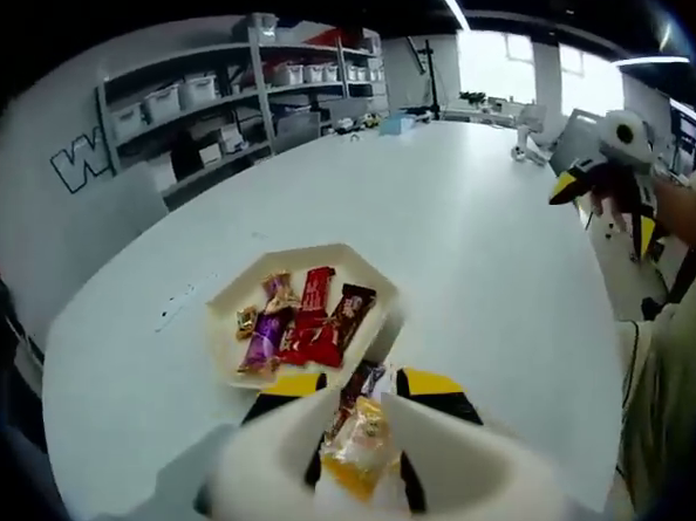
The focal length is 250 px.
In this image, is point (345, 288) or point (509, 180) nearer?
point (345, 288)

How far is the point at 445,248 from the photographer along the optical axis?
32.8 centimetres

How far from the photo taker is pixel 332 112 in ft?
7.83

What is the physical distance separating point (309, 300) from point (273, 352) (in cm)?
7.1

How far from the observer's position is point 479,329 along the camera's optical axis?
21.6 cm

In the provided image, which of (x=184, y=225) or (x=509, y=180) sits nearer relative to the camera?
(x=509, y=180)

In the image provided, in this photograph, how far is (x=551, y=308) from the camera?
0.685 ft

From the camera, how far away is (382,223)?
0.41 meters

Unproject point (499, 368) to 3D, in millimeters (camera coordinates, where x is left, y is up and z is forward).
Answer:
(-136, -98, 177)

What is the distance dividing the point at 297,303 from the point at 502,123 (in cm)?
339.1

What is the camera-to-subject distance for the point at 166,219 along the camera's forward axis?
0.69 metres

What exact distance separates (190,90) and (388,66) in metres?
4.21

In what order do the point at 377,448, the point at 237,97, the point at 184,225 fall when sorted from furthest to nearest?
1. the point at 237,97
2. the point at 184,225
3. the point at 377,448

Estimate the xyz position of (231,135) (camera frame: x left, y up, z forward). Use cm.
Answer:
(117.2, 124.4, 204.0)

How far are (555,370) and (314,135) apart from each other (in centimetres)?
234.1

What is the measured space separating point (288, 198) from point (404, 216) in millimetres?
296

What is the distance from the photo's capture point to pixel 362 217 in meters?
0.44

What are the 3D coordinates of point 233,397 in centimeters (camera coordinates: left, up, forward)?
(11.3, -13.2, 19.5)

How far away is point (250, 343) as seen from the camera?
0.22 m

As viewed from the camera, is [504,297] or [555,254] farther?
[555,254]

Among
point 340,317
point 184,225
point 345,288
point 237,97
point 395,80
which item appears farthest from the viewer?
point 395,80

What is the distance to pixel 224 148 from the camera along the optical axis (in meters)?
2.05

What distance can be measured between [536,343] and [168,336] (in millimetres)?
448
